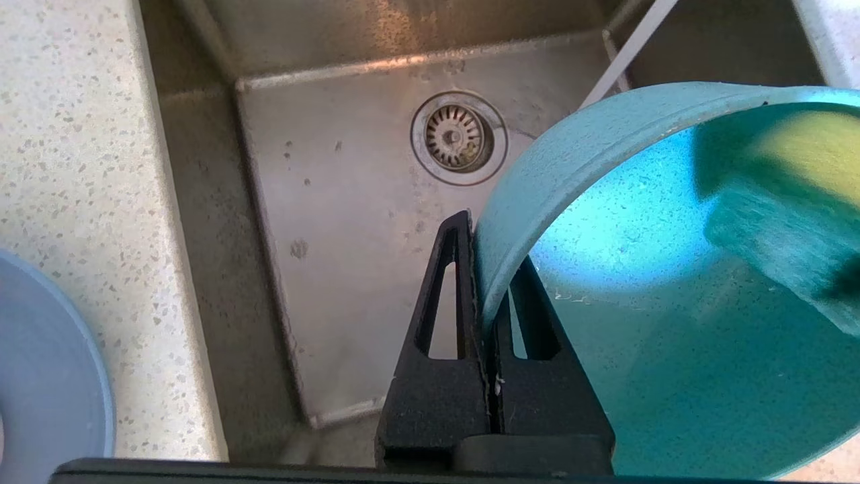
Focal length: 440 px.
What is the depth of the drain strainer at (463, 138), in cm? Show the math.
Actual span ≈ 10.8 cm
Opposite edges: (412, 138), (506, 138)
Span in pixels = 506 - 412 = 94 px
Distance from the camera = focal length × actual span / span in pixels = 440 × 10.8 / 94 = 50.6 cm
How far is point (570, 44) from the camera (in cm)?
50.5
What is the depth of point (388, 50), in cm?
43.7
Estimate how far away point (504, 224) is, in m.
0.097
